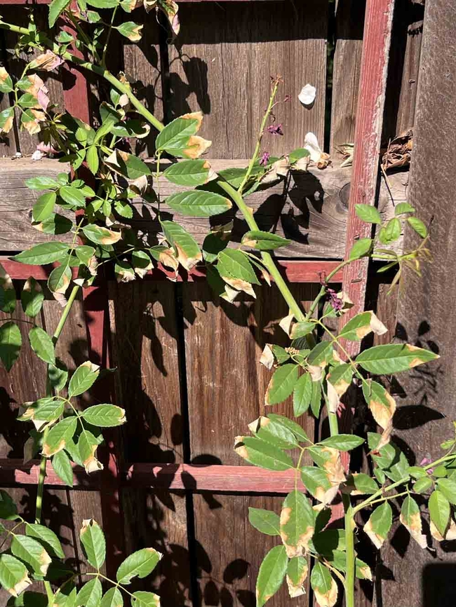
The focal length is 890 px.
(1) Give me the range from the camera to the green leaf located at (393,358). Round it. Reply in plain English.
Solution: It's roughly 77 cm from the lens.
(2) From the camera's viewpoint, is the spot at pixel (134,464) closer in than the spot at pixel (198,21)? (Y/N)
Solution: N
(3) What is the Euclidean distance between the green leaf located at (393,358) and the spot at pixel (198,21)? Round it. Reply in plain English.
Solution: Just about 37 cm.
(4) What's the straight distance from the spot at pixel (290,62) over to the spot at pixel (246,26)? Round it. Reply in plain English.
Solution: About 5 cm.
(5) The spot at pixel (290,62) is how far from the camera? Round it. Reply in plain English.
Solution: It's about 86 cm away.
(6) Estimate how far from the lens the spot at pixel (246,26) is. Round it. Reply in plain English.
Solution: Maybe 85 cm.
